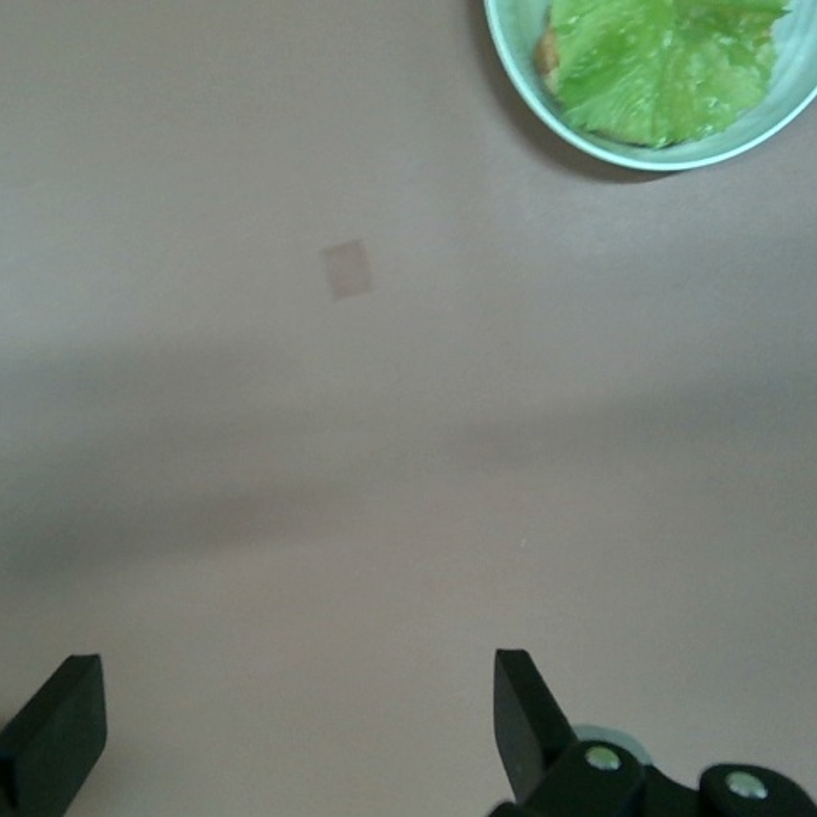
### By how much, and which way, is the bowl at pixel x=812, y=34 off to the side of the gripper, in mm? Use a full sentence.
Laterally, the bowl at pixel x=812, y=34 lies away from the gripper tips by 254 millimeters right.

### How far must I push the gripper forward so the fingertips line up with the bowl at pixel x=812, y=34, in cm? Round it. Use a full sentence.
Along the gripper's pointing direction, the bowl at pixel x=812, y=34 lies ahead of the fingertips by 20 centimeters.

